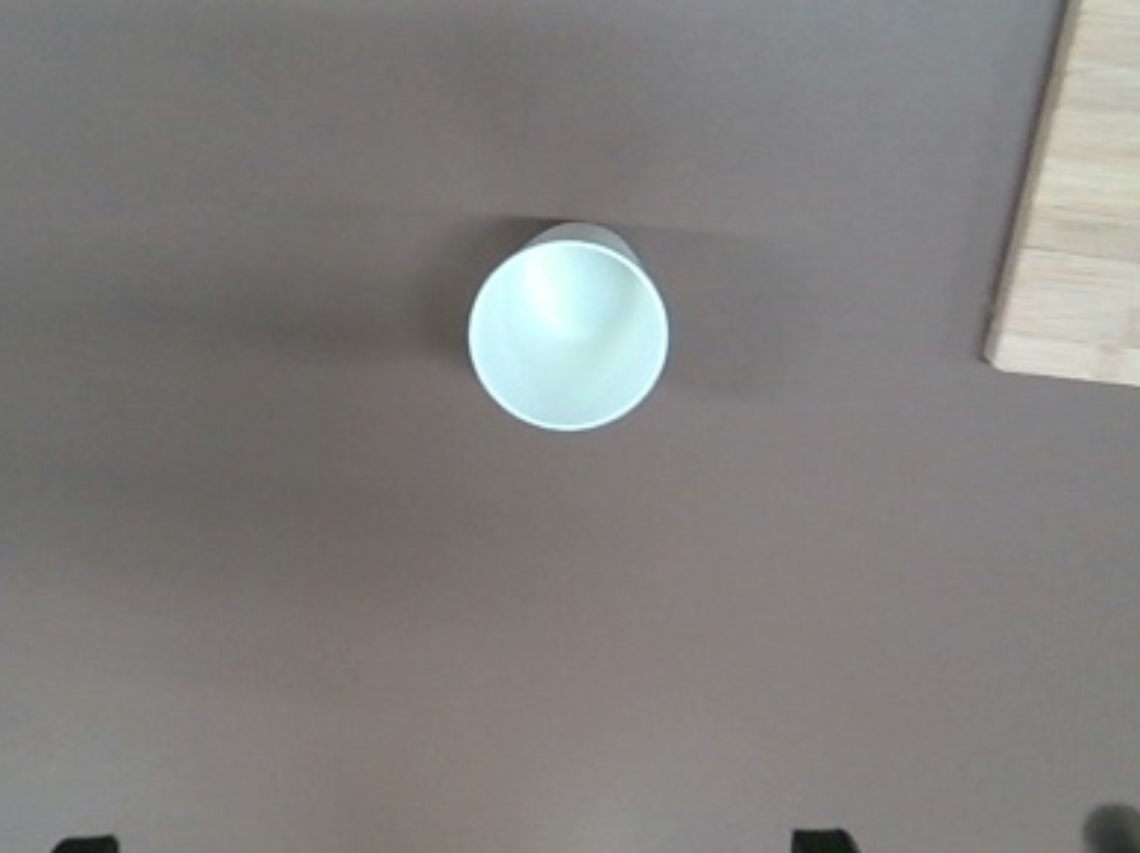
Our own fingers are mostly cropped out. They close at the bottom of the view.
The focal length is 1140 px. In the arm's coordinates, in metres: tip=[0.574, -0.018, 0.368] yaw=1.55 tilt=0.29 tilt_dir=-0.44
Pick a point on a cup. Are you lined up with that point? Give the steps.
Cup: at (578, 370)
Going straight down, the gripper lands at: (593, 282)
Offset right in the picture ≈ -0.004 m
Offset up in the picture ≈ -0.032 m
Picture right, in the arm's axes = (cos(yaw), sin(yaw)) = (cos(1.55), sin(1.55)) = (0.021, 1.000)
Picture up, in the arm's axes = (-sin(yaw), cos(yaw)) = (-1.000, 0.021)
Move = offset right × picture right + offset up × picture up = -0.004 × (0.021, 1.000) + (-0.032) × (-1.000, 0.021) = (0.032, -0.005) m
Target = tip + move = (0.574, -0.018) + (0.032, -0.005) = (0.606, -0.023) m
Length of the move = √(0.032² + (-0.005)²) = 0.032 m
Lined up (within 0.02 m)? 0.032 ≥ 0.02, so no
